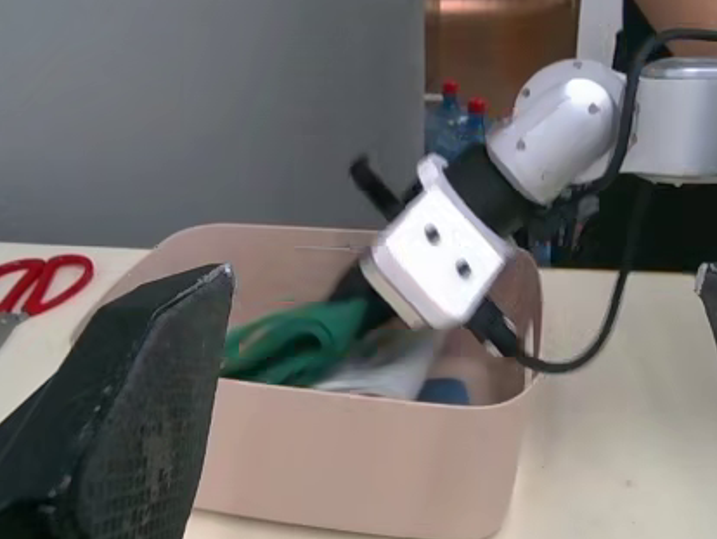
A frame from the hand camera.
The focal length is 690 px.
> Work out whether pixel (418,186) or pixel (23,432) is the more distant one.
pixel (418,186)
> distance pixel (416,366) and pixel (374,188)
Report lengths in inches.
roughly 3.9 inches
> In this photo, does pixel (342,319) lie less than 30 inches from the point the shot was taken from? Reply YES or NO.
YES
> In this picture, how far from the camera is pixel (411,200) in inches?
roughly 12.8 inches
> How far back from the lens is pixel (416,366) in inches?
roughly 14.3 inches
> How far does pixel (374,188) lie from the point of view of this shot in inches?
roughly 13.0 inches
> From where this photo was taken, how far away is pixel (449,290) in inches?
roughly 11.6 inches
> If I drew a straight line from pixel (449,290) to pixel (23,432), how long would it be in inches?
roughly 9.5 inches
